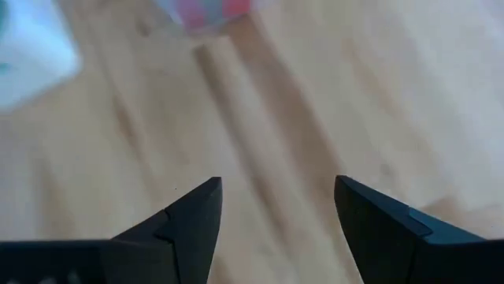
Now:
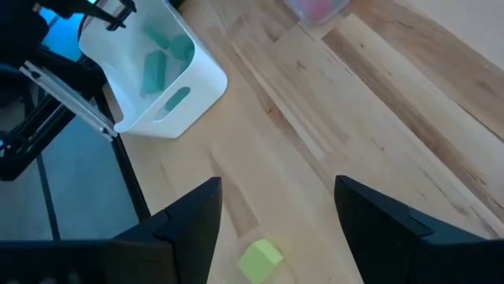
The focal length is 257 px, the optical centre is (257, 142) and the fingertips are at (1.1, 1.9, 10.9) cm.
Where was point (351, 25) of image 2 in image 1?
[223, 48]
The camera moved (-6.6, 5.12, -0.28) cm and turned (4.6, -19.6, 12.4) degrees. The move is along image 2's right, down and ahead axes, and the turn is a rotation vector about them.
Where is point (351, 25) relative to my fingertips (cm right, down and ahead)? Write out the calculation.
In image 1: (223, 48)
Lens distortion: small
Corrected for the turn = (223, 48) rotated by (-4.6, 19.6, -12.4) degrees = (294, 70)
Shift in x = 294 − 351 = -57 px
Pixels from centre = 294 − 257 = 37 px
Depth = (focal length × move right − pixels from centre × move ahead) / shift = (257 × (-6.6) − 37 × (-0.28)) / (-57) = (-1696.2 − (-10.36)) / (-57) = -1685.84 / (-57) = 29.6 cm
Right of the camera ≈ 11.0 cm
Down from the camera ≈ -13.7 cm
Offset = (right, down, depth) − fingertips = (11.0, -13.7, 29.6) − (1.1, 1.9, 10.9) = (9.9, -15.6, 18.7) cm
If I closed now, would that point be between the fingertips? no
